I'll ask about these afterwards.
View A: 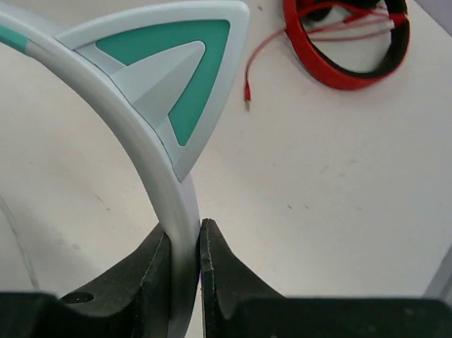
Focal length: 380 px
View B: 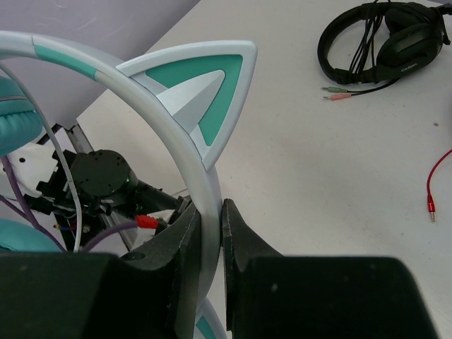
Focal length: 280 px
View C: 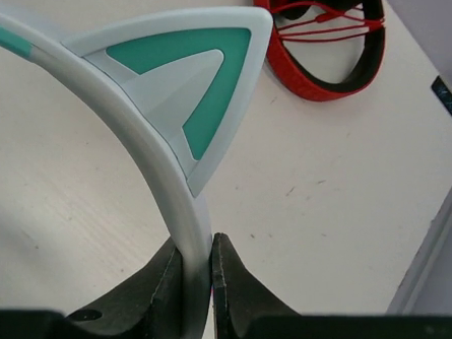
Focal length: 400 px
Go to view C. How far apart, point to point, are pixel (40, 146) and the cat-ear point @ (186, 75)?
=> 27.0 centimeters.
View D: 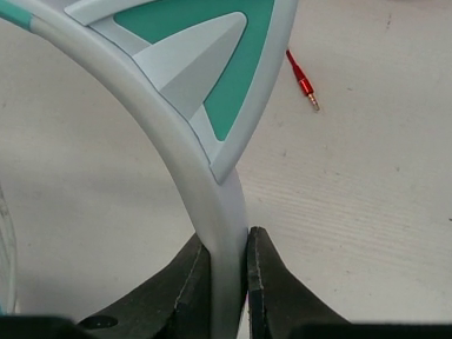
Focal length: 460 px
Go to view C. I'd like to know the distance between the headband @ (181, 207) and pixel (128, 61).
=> 4.2 centimeters.
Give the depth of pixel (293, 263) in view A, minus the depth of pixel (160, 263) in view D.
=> 9.1 centimeters.
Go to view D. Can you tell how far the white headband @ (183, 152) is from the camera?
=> 11.3 centimeters.
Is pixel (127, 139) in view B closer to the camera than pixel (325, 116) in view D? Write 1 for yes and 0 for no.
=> 0
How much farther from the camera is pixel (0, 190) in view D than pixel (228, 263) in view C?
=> 24.5 centimeters.
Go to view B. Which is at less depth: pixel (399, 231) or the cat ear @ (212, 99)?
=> The cat ear @ (212, 99).
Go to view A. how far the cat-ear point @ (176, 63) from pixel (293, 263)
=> 35.8 centimeters.
